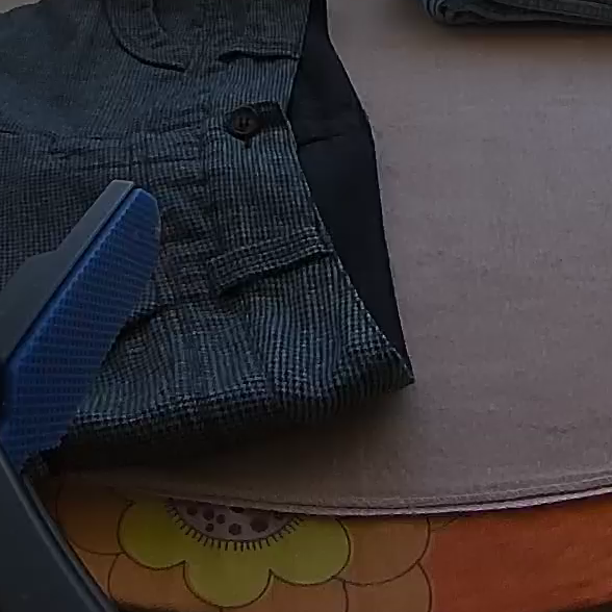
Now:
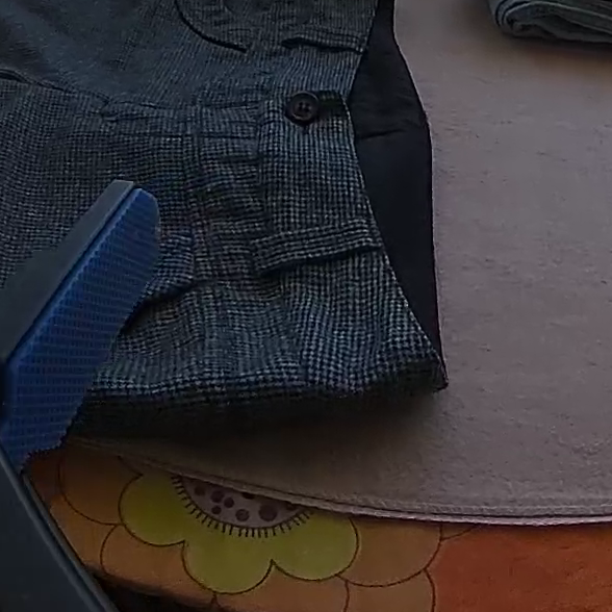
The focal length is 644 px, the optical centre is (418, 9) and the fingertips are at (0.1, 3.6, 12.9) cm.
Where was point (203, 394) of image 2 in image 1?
[178, 417]
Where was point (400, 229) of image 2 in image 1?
[350, 232]
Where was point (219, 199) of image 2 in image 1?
[172, 223]
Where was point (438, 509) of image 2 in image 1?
[423, 502]
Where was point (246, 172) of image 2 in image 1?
[195, 193]
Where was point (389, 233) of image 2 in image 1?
[340, 237]
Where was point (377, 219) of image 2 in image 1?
[326, 224]
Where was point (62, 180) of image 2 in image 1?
[21, 223]
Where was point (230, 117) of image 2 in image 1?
[174, 139]
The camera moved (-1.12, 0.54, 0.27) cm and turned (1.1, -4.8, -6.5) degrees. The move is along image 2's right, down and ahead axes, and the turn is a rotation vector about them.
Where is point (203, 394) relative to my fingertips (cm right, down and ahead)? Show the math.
Match in image 1: (178, 417)
Lens distortion: too large to triangulate
Depth by eye ~ 17.6 cm
Right of the camera ~ -7.1 cm
Down from the camera ~ 12.7 cm
Offset = (right, down, depth) - fingertips = (-7.1, 12.7, 17.6) - (0.1, 3.6, 12.9) = (-7.2, 9.1, 4.7) cm
Is that point where the fingertips would close? no
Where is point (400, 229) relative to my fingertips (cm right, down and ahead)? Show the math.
Match in image 1: (350, 232)
Lens distortion: too large to triangulate
Depth by eye ~ 28.4 cm
Right of the camera ~ -0.9 cm
Down from the camera ~ 10.1 cm
Offset = (right, down, depth) - fingertips = (-0.9, 10.1, 28.4) - (0.1, 3.6, 12.9) = (-1.0, 6.5, 15.5) cm
Is that point where the fingertips would close? no
